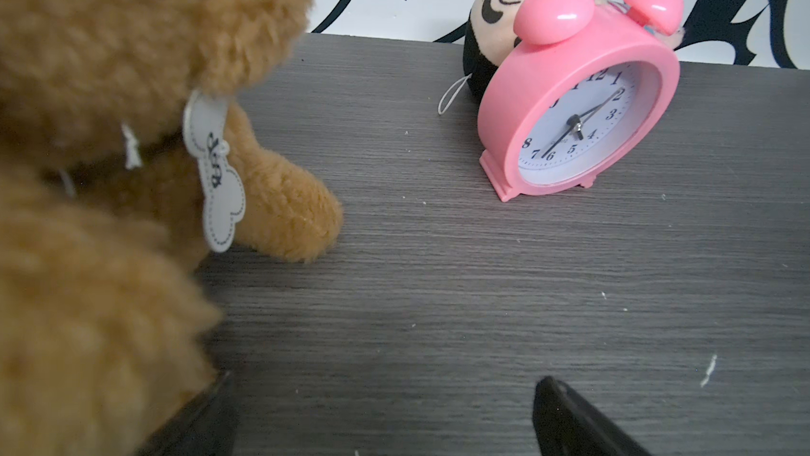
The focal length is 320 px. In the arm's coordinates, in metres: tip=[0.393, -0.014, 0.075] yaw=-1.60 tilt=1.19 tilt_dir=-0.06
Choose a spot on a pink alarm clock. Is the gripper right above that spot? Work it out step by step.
Pink alarm clock: at (572, 115)
Going straight down, the gripper lands at: (372, 437)
Offset right in the picture ≈ 0.111 m
Offset up in the picture ≈ 0.138 m
Picture right, in the arm's axes = (cos(yaw), sin(yaw)) = (cos(-1.60), sin(-1.60)) = (-0.029, -1.000)
Picture up, in the arm's axes = (-sin(yaw), cos(yaw)) = (1.000, -0.029)
Move = offset right × picture right + offset up × picture up = 0.111 × (-0.029, -1.000) + 0.138 × (1.000, -0.029) = (0.135, -0.115) m
Target = tip + move = (0.393, -0.014) + (0.135, -0.115) = (0.528, -0.129) m
Distance to move = √(0.135² + (-0.115)²) = 0.177 m
Lined up (within 0.02 m)? 0.177 ≥ 0.02, so no
